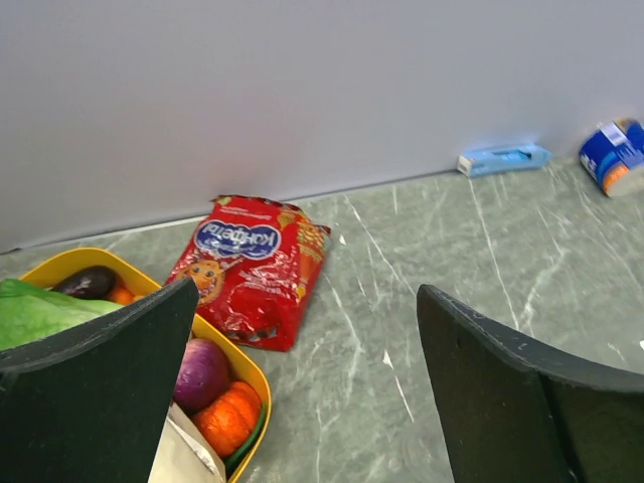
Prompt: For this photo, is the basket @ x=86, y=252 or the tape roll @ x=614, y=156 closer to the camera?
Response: basket

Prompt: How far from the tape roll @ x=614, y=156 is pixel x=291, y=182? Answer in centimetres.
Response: 55.8

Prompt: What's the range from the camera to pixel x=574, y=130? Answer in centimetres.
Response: 72.0

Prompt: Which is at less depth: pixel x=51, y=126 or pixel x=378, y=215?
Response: pixel x=51, y=126

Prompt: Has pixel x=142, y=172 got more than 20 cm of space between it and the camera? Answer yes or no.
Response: Yes.

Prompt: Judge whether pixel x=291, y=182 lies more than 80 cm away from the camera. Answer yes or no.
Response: No.

